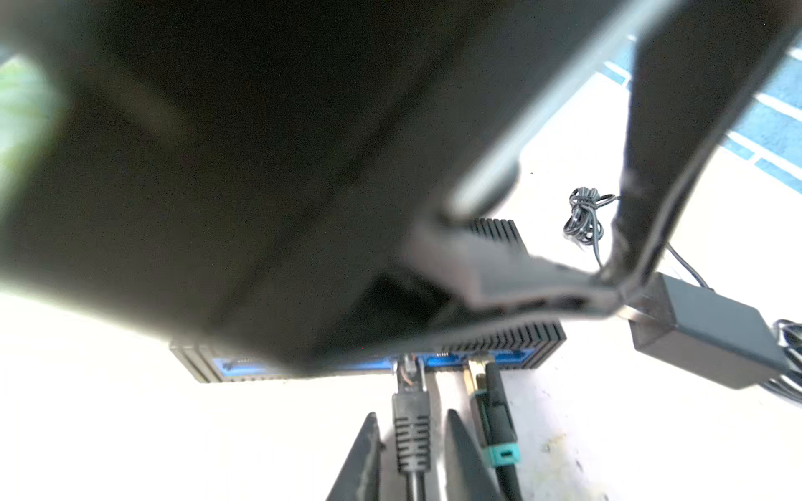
<question>In the gripper's frame, where vertically is the teal clip at (505, 454) compared with the gripper's line of pointing?</question>
<answer>Around 0.9 centimeters down, I think.</answer>
<question>In this image, how far are the gripper's fingertips from the grey plug at (409, 429)?</question>
<answer>I estimate 0.3 centimeters.</answer>
<question>If the gripper were to line up with the teal clip at (505, 454), would it shift left or right?</question>
<answer>I'm going with right.</answer>
